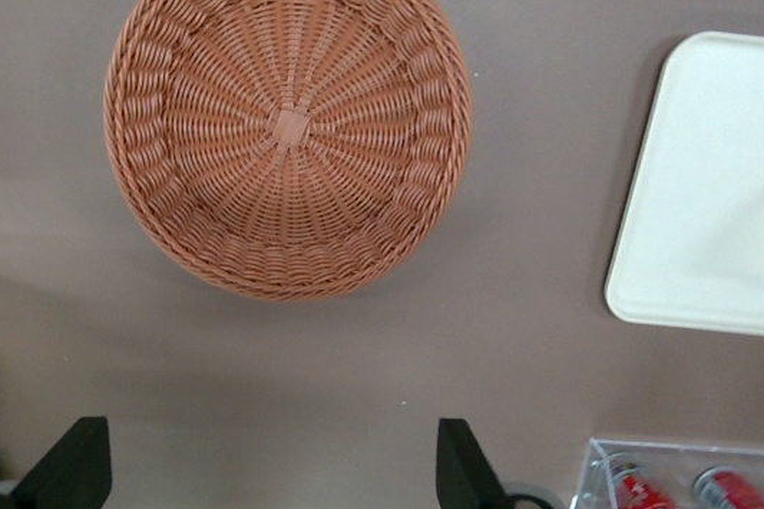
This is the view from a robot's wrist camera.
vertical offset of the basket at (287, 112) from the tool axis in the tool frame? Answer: up by 11.5 centimetres
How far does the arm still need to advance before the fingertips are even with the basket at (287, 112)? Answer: 34.3 centimetres
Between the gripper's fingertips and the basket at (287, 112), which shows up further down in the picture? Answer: the gripper's fingertips
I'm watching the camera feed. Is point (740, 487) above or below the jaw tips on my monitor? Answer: below
